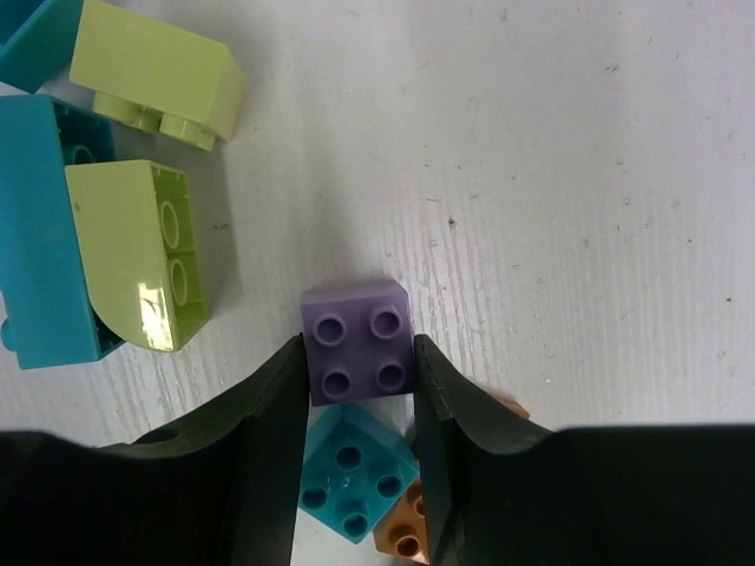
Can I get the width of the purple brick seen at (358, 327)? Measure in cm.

3.1 centimetres

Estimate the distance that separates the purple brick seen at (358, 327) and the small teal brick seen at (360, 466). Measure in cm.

4.2 centimetres

